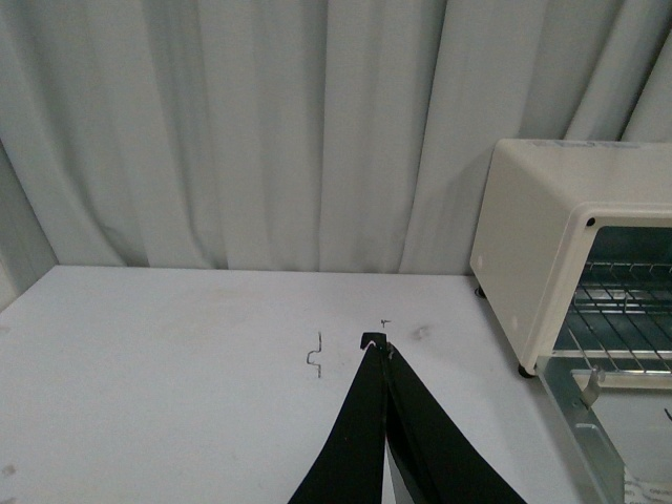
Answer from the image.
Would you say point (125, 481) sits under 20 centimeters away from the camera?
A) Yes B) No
B
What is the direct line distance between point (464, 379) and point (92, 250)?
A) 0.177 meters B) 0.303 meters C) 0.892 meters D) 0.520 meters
D
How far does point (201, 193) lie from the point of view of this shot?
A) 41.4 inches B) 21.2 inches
B
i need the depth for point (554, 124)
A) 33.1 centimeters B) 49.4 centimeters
B
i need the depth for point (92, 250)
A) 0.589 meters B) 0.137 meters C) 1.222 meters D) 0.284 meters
A
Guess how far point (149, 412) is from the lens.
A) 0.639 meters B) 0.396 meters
B
